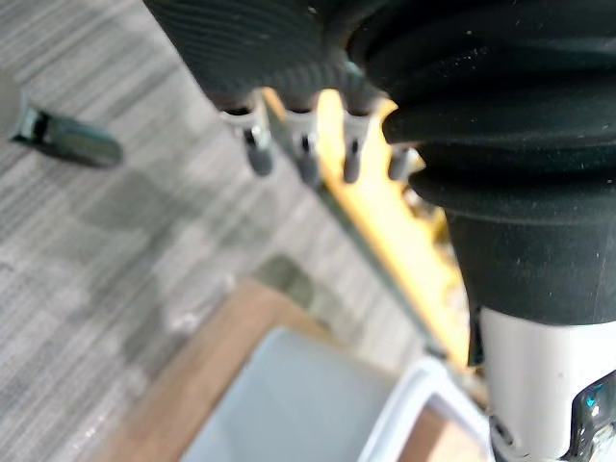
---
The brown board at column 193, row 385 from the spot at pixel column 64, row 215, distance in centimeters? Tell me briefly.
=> I'd say 35.5 centimetres.
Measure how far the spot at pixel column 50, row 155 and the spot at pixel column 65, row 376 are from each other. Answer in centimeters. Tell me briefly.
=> 35.5 centimetres or so.
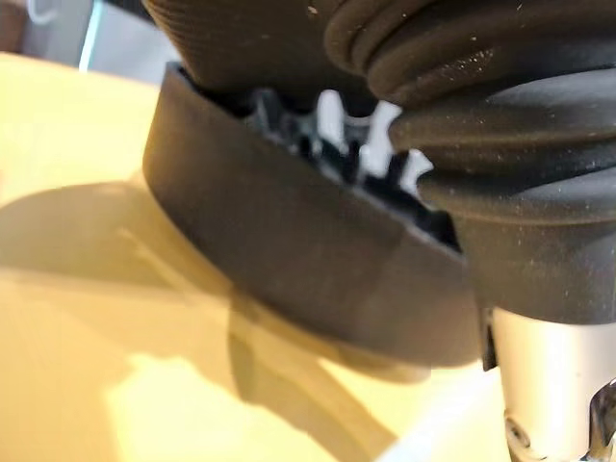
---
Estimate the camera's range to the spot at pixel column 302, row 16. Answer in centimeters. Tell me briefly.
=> 6.4 centimetres, roughly.
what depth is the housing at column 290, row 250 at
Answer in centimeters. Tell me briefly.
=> Looks like 10.9 centimetres.
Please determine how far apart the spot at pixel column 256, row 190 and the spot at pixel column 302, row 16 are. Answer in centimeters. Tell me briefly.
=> Looks like 5.4 centimetres.
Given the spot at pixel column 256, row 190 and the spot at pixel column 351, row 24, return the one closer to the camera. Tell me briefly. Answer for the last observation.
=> Going with the spot at pixel column 351, row 24.
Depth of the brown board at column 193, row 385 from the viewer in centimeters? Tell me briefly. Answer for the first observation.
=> It's roughly 52.1 centimetres from the lens.
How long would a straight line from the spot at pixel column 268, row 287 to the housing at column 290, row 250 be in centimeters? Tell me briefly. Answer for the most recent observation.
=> Just about 1.9 centimetres.
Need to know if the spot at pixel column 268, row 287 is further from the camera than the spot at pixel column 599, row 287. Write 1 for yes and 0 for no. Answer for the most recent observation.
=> 1
